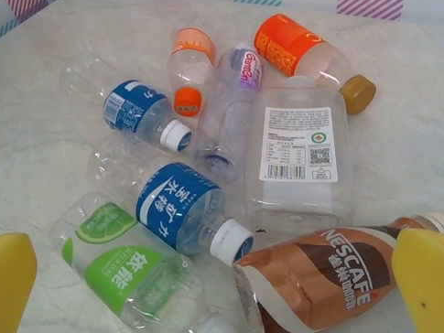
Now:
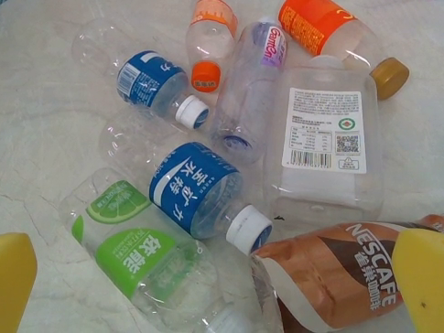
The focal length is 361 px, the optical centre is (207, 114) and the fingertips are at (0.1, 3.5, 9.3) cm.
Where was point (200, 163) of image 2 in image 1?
[183, 181]
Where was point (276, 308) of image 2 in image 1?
[258, 313]
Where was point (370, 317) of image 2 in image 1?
[349, 318]
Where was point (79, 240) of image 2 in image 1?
[69, 262]
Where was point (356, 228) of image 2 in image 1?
[330, 233]
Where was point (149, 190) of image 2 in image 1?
[136, 210]
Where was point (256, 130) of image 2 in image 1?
[236, 149]
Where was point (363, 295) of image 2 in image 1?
[339, 295]
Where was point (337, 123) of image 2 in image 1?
[309, 137]
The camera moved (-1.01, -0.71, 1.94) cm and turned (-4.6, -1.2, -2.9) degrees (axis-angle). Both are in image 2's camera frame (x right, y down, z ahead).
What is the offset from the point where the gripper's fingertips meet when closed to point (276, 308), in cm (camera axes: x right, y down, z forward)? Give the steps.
In image 1: (258, 313)
Lens distortion: small
With the camera's turn undone = (258, 313) rotated by (4.6, 1.2, 2.9) degrees = (254, 280)
Parallax in y = 280 - 308 = -28 px
Pixels from centre = 280 - 114 = 166 px
Depth = (focal length * move down - pixels from centre * move ahead) / parallax = (361 * (-0.71) - 166 * 1.94) / (-28) = (-256.31 - 322.04) / (-28) = -578.35 / (-28) = 20.7 cm
Right of the camera = (x - centre x) * depth / focal length = (276 - 207) * 20.7 / 361 = 4.0 cm
Down from the camera = (y - centre y) * depth / focal length = (308 - 114) * 20.7 / 361 = 11.1 cm
From the fingertips = (right, down, depth) - fingertips = (4.0, 11.1, 20.7) - (0.1, 3.5, 9.3) = (3.9, 7.6, 11.4) cm
If I closed now, would that point be between the fingertips? no
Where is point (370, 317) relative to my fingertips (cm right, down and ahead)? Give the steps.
In image 1: (349, 318)
Lens distortion: small
With the camera's turn undone = (349, 318) rotated by (4.6, 1.2, 2.9) degrees = (342, 290)
Parallax in x = 342 - 370 = -28 px
Pixels from centre = 342 - 207 = 135 px
Depth = (focal length * move right - pixels from centre * move ahead) / parallax = (361 * (-1.01) - 135 * 1.94) / (-28) = (-364.61 - 261.9) / (-28) = -626.51 / (-28) = 22.4 cm
Right of the camera ~ 10.3 cm
Down from the camera ~ 12.8 cm
From the fingertips = (right, down, depth) - fingertips = (10.3, 12.8, 22.4) - (0.1, 3.5, 9.3) = (10.2, 9.3, 13.1) cm
If I closed now, would that point be between the fingertips? no
